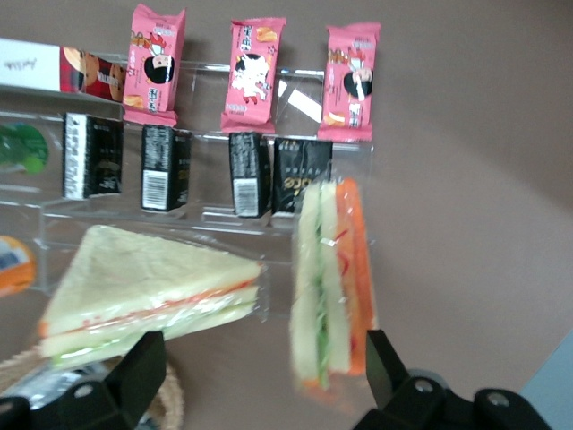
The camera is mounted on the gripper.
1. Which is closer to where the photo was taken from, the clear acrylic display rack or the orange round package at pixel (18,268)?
orange round package
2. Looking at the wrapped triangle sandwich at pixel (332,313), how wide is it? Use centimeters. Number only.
5.1
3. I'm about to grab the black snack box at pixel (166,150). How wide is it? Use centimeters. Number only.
4.2
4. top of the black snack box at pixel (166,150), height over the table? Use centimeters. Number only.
14.5
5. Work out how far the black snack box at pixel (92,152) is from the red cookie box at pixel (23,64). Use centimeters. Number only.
11.5
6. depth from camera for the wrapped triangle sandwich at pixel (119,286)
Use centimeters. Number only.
22.3
